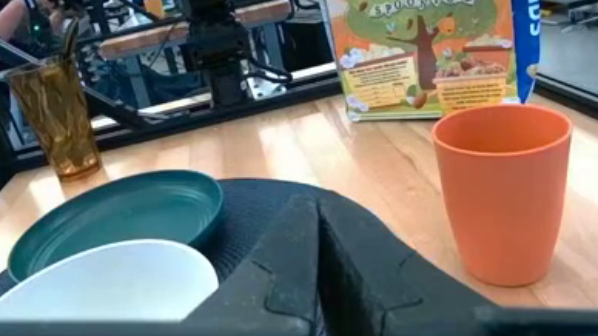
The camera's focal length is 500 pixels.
Pixel 168,276 closer than 20 centimeters to the lens?
nope
Distance of pixel 359,305 relative to pixel 307,225?
Around 2.0 centimeters.
Where along the depth axis is pixel 359,305, counting from the camera?
Estimated at 7.3 centimeters.
How much more remote from the camera is pixel 566,62 than pixel 396,281?
That's about 317.5 centimeters.
Length of the straight line joining pixel 45,290 and pixel 327,215?
Close to 29.1 centimeters.
